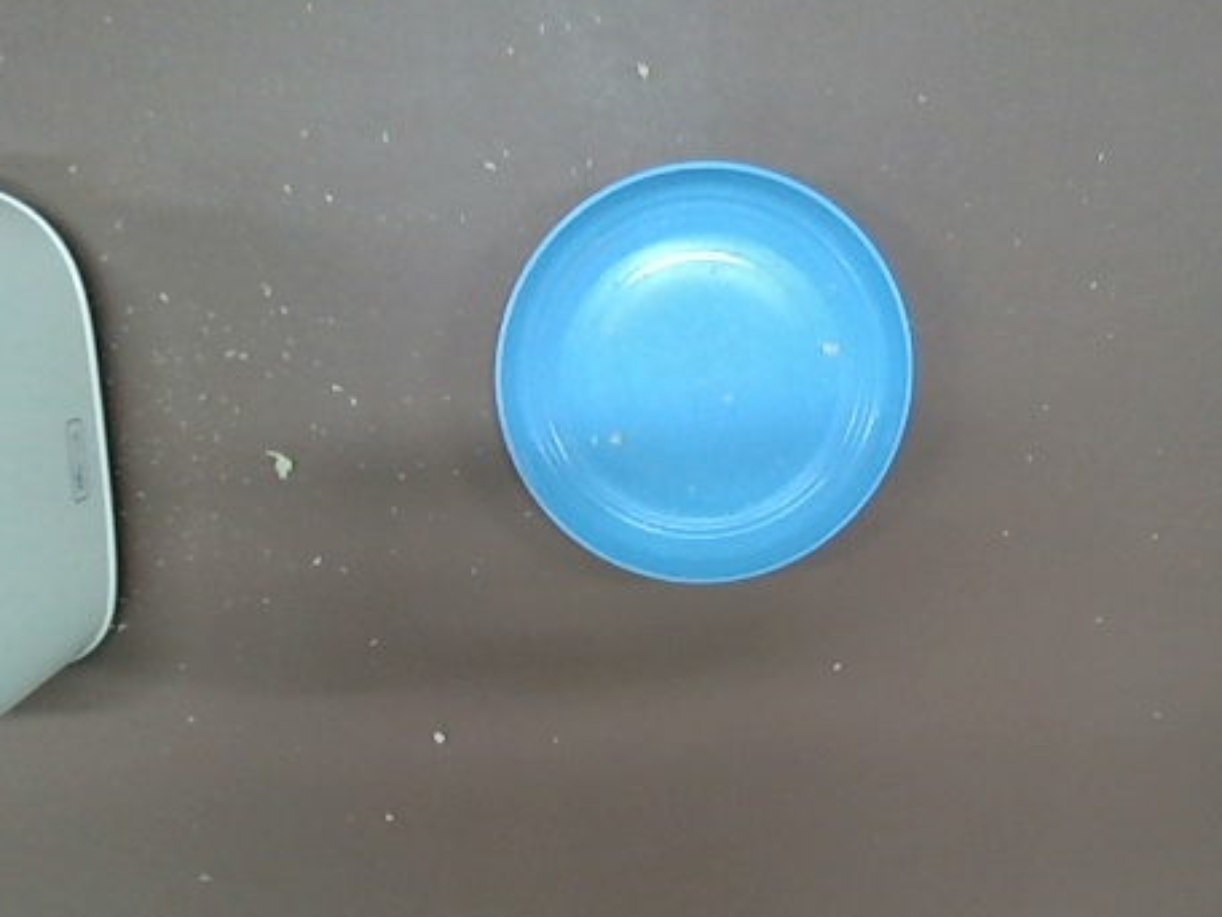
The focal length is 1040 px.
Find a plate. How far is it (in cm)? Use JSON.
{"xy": [706, 349], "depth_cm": 50.5}
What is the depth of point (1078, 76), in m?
0.48
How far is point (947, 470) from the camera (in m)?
0.54
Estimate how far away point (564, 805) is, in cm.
59.3
